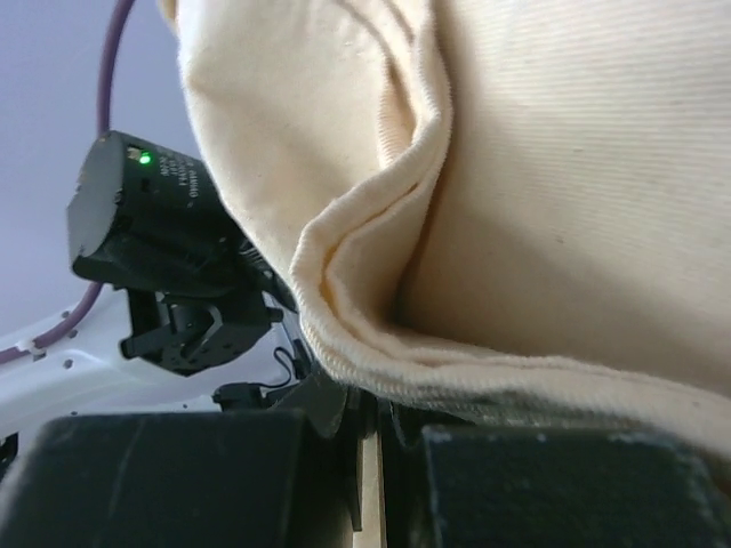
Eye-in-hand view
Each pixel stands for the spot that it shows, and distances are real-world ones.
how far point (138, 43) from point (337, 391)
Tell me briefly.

The distance is about 62.8 centimeters.

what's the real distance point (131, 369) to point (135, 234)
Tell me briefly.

roughly 12.5 centimeters

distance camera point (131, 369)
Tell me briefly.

Depth: 26.7 centimeters.

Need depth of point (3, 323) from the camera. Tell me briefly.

65.5 centimeters.

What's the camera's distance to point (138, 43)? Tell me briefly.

55.1 centimeters, roughly.

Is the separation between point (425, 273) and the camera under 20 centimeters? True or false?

true

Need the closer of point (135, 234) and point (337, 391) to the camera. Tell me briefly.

Point (337, 391) is closer to the camera.

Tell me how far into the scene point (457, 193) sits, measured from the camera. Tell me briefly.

Estimated at 10.7 centimeters.

